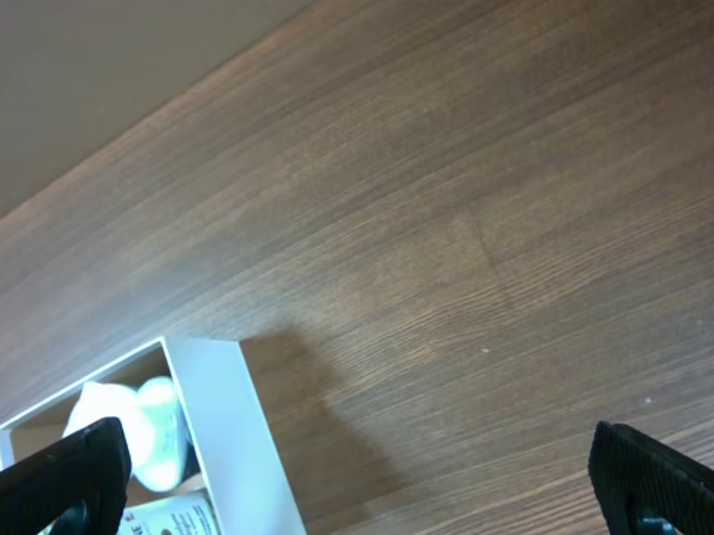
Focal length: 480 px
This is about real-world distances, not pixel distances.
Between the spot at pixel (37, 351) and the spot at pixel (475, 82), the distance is 54 cm.
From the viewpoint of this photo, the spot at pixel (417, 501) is 38 cm away.
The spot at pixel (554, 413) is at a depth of 36 cm.
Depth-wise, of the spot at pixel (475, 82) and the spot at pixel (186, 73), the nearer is the spot at pixel (475, 82).
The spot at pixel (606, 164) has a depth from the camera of 38 cm.
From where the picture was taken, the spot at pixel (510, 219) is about 40 cm away.
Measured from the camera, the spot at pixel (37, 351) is 55 cm away.
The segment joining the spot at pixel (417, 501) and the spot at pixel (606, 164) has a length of 31 cm.
